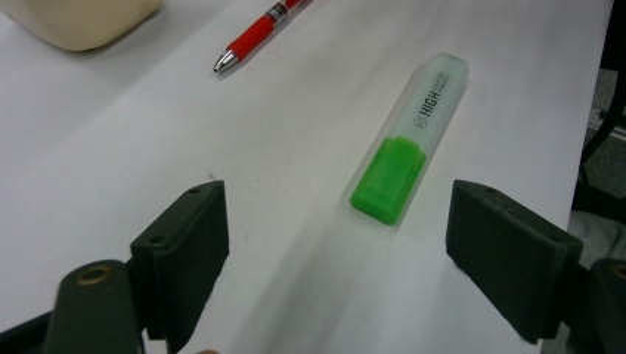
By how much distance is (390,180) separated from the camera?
0.15 meters

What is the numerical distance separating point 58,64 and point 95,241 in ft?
0.43

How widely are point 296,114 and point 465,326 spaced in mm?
136

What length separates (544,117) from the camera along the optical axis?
195mm

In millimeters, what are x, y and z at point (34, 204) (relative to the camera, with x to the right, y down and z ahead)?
(-135, 13, 154)

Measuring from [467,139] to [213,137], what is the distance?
0.473ft

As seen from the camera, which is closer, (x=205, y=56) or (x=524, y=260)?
(x=524, y=260)

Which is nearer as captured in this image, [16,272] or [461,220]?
[461,220]

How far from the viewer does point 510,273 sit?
7.7 centimetres

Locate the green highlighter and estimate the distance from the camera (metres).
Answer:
(409, 140), 0.163 metres

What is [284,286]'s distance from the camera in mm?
139

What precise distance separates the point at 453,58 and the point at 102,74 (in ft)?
0.72

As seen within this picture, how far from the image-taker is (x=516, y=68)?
217 mm

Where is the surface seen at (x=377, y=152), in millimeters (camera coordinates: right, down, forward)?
(32, -12, 163)

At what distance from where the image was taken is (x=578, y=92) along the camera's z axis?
0.21 meters

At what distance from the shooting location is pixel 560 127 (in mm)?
192

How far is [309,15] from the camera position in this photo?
0.779 feet

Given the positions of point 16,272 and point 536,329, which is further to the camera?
point 16,272
